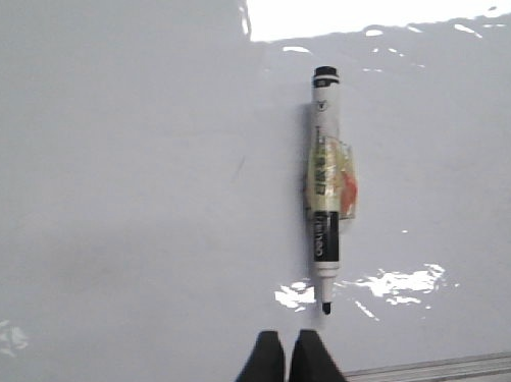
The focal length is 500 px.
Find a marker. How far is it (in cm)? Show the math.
Location: (323, 175)
Opposite edges: (323, 66), (325, 314)
Apparent span = sqrt((325 - 323)^2 + (314 - 66)^2) = 248 px
Physical span ≈ 13.5 cm
Depth = focal length * physical span / apparent span = 500 * 13.5 / 248 = 27.2 cm
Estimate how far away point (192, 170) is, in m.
0.293
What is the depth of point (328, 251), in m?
0.272
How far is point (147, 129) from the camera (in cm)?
29.3
